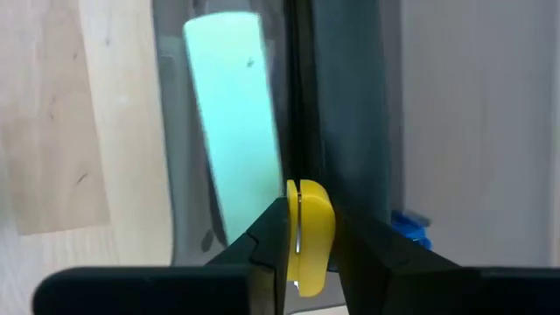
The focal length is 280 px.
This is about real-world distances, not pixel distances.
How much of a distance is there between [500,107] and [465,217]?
0.250 feet

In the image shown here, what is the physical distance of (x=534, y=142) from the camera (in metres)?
0.189

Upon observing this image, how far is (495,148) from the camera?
186 millimetres

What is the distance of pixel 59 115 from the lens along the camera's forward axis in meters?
0.151

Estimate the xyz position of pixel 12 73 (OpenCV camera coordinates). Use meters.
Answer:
(-0.141, -0.045, 0.147)

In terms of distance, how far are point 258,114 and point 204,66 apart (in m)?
0.027

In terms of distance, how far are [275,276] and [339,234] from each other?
37 mm

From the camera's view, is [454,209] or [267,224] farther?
[454,209]

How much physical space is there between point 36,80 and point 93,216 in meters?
0.078

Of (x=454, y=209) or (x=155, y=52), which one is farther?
(x=454, y=209)

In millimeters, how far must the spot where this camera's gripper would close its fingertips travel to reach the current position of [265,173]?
23

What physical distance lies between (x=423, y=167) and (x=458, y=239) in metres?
0.057

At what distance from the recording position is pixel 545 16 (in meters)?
0.183

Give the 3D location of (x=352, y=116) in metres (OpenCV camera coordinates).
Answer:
(0.030, -0.018, 0.119)

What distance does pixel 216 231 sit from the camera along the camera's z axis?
165mm

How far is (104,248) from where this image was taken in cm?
16.0

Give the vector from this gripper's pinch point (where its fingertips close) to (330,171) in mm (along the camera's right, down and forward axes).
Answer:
(10, -13, 9)

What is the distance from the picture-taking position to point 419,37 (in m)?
0.171

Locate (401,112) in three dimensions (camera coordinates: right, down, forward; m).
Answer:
(0.074, -0.029, 0.173)

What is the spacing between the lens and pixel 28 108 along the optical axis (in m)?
0.149

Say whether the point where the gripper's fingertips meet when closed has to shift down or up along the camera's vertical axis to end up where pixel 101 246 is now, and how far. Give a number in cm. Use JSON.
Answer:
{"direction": "down", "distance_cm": 3.1}

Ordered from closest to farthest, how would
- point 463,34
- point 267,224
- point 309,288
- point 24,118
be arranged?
point 267,224 → point 309,288 → point 24,118 → point 463,34

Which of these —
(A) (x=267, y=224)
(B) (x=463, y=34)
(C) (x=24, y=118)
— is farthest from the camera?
(B) (x=463, y=34)

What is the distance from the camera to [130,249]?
162 mm

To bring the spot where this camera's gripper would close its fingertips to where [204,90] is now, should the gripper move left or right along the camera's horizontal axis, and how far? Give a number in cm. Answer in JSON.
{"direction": "left", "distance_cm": 4.0}
